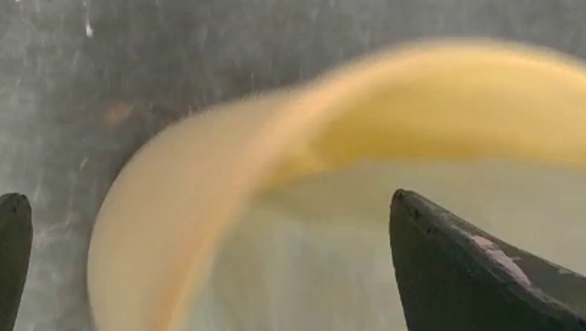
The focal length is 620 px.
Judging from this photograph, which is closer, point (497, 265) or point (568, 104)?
point (497, 265)

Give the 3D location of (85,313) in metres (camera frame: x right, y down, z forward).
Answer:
(-0.134, 0.095, 0.391)

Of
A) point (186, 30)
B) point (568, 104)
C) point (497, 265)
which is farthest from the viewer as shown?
point (186, 30)

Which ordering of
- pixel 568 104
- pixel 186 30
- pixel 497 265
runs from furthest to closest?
pixel 186 30 > pixel 568 104 > pixel 497 265

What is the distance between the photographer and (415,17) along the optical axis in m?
0.488

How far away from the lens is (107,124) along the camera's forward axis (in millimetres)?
390

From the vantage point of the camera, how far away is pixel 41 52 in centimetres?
36.9

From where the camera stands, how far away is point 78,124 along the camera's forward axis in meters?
0.382

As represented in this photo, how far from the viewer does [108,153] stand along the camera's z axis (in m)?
0.392

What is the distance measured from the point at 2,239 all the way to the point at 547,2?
52.6 centimetres

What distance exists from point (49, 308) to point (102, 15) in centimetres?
19.0

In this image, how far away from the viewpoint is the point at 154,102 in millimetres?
402

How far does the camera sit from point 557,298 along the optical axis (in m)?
0.088

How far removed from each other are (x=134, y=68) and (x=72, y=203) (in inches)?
3.77

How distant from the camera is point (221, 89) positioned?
0.422 meters

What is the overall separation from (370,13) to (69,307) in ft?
0.976

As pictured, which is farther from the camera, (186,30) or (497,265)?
(186,30)

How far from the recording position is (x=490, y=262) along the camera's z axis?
10.3cm

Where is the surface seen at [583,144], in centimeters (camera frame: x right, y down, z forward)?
(11.8, -0.9, 27.0)

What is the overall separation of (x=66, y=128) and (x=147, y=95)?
0.185 ft

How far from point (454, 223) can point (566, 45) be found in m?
0.494

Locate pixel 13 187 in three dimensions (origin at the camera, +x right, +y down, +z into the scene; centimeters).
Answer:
(-17.3, 1.4, 36.7)
